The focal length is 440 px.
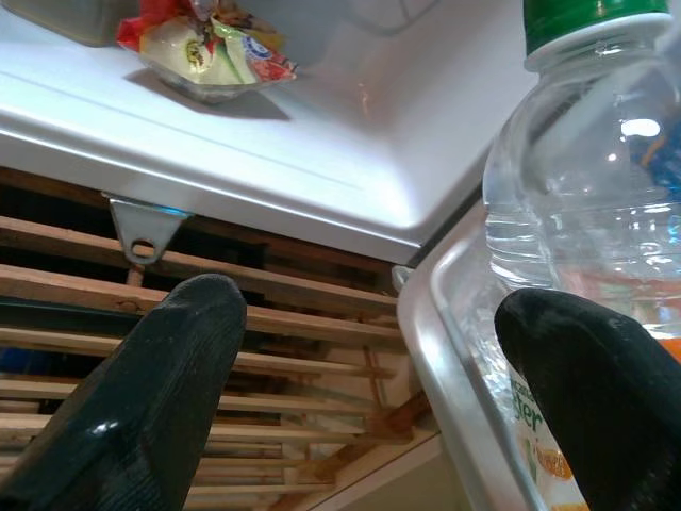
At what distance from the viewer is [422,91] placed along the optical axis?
0.355m

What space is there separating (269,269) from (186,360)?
0.804 feet

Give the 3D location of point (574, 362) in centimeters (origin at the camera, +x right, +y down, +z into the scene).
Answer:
(4.0, 1.9, 7.5)

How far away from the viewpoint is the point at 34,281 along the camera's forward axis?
0.725ft

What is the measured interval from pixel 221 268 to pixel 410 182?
6.31 inches

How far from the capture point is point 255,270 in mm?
287

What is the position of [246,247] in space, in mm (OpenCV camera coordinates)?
(-69, -5, 308)

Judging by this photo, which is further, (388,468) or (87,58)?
(388,468)

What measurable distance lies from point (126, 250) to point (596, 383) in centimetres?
25.0

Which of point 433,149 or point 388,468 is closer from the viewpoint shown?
point 433,149

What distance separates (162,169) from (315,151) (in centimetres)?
12.0

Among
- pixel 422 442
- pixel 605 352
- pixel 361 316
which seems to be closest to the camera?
pixel 605 352

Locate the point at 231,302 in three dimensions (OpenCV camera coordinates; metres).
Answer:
(-0.023, 0.010, 0.088)

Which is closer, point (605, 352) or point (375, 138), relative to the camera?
point (605, 352)

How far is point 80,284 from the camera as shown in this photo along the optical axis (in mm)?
231

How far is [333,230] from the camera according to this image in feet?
0.992

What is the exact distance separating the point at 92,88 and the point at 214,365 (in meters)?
0.241

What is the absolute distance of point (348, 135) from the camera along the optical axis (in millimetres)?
365

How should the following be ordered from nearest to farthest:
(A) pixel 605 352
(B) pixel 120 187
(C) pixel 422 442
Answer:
(A) pixel 605 352 → (B) pixel 120 187 → (C) pixel 422 442

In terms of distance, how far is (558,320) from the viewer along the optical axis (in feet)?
0.262

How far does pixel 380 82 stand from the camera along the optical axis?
395 millimetres

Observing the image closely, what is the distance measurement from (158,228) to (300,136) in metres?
0.129

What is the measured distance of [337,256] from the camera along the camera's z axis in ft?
1.043
